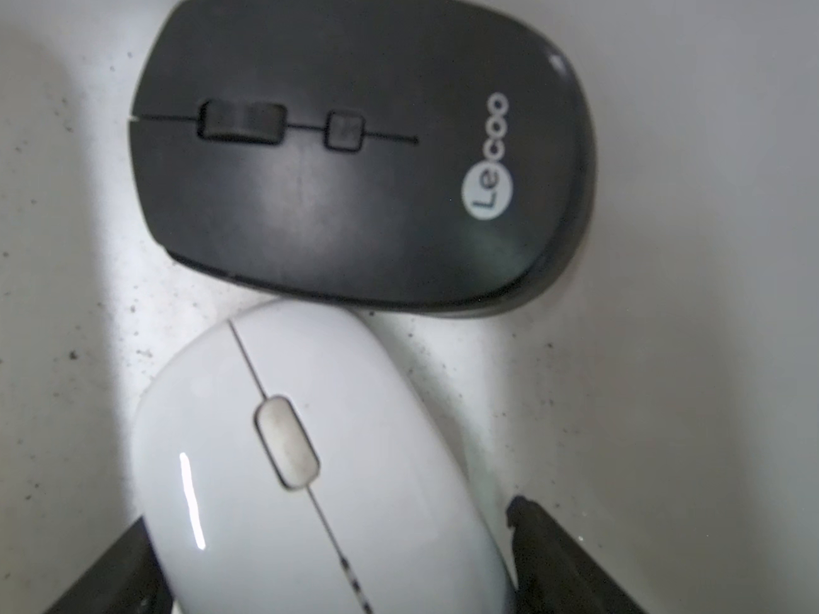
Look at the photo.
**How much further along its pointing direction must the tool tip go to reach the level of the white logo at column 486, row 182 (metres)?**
0.015 m

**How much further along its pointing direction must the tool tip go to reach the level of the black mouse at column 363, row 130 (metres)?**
0.018 m

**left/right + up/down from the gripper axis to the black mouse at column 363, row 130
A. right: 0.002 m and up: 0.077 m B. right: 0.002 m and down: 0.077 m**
A. right: 0.002 m and up: 0.077 m

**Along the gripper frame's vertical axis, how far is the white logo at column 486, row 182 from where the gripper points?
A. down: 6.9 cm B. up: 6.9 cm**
B. up: 6.9 cm

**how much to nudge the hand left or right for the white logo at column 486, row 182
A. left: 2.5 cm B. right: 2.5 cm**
B. right: 2.5 cm

